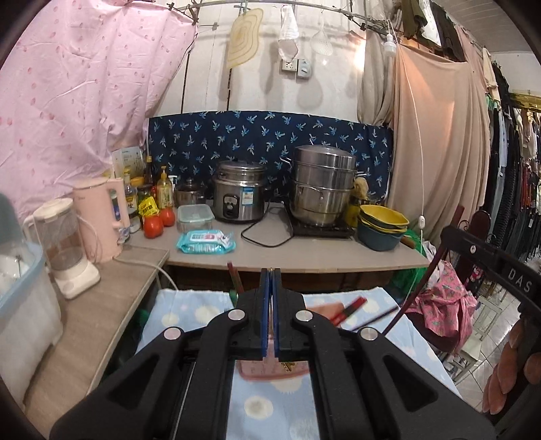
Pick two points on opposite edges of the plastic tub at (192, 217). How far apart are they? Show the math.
Real size ≈ 15.1 cm
Opposite edges: (176, 219), (214, 217)
Apparent size = √((214 − 176)² + (219 − 217)²) = 38 px
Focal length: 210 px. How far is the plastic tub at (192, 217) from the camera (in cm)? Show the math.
Depth = focal length × real size ÷ apparent size = 210 × 15.1 ÷ 38 = 83.4 cm
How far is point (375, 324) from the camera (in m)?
0.454
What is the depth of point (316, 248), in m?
0.782
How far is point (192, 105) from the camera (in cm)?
104.3
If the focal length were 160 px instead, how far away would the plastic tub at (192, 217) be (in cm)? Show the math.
Depth = focal length × real size ÷ apparent size = 160 × 15.1 ÷ 38 = 63.6 cm
